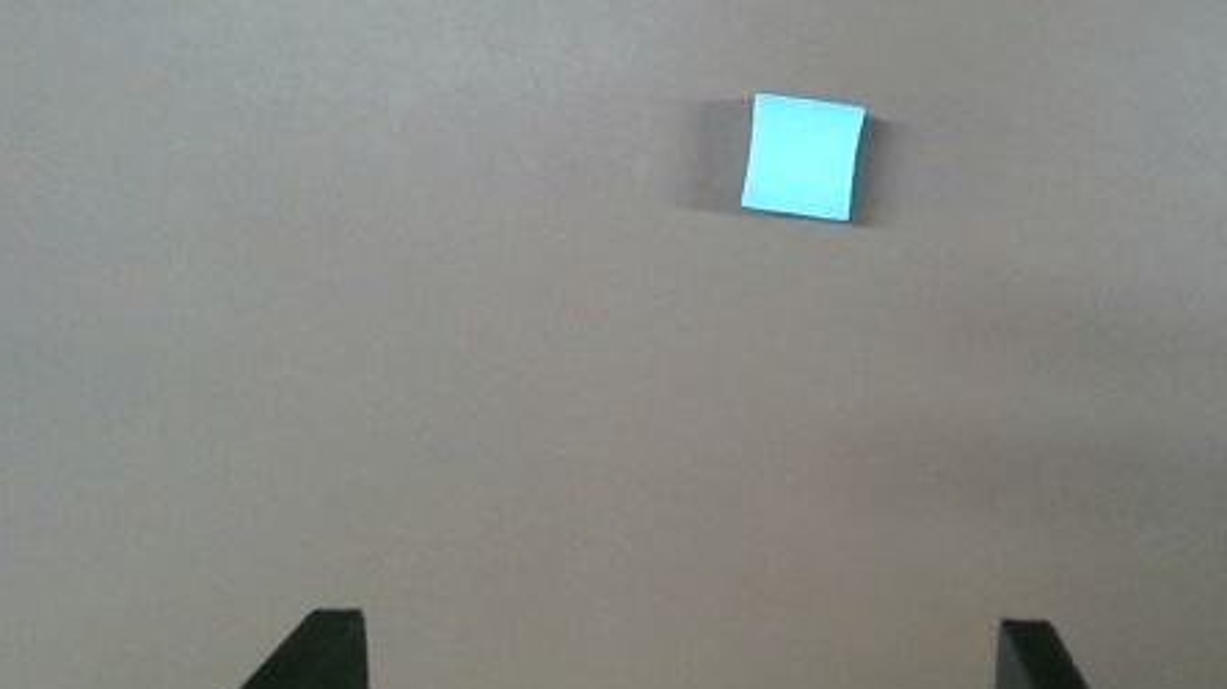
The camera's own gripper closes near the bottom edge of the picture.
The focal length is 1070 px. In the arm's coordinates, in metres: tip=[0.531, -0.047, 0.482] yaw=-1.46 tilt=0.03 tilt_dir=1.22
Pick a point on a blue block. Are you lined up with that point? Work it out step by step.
Blue block: at (803, 158)
Going straight down, the gripper lands at: (753, 317)
Gap right in the picture ≈ 0.030 m
Gap up in the picture ≈ 0.093 m
Picture right, in the arm's axes = (cos(yaw), sin(yaw)) = (cos(-1.46), sin(-1.46)) = (0.111, -0.994)
Picture up, in the arm's axes = (-sin(yaw), cos(yaw)) = (0.994, 0.111)
Move = gap right × picture right + gap up × picture up = 0.030 × (0.111, -0.994) + 0.093 × (0.994, 0.111) = (0.096, -0.019) m
Target = tip + move = (0.531, -0.047) + (0.096, -0.019) = (0.627, -0.066) m
Length of the move = √(0.096² + (-0.019)²) = 0.098 m
Lined up (within 0.02 m)? 0.098 ≥ 0.02, so no
